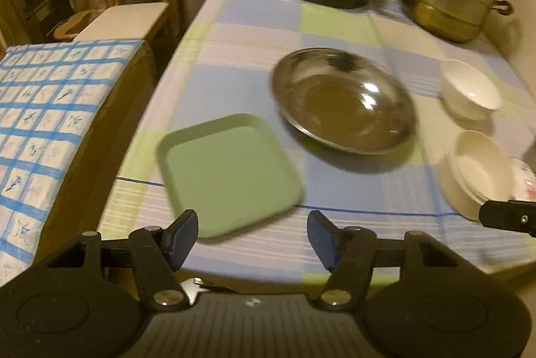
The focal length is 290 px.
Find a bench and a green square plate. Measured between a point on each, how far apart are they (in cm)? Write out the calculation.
Bench: at (369, 187), depth ≈ 31.4 cm
Green square plate: at (230, 173), depth ≈ 31.3 cm
Gap across the image ≈ 16.2 cm
Depth gap = 31.4 - 31.3 = 0.1 cm
Straight-line distance = sqrt(gap across the image^2 + depth gap^2) = sqrt(16.2^2 + 0.1^2) = 16.2 cm
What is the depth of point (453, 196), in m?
0.29
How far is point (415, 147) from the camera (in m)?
0.36
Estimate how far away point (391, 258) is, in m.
0.08
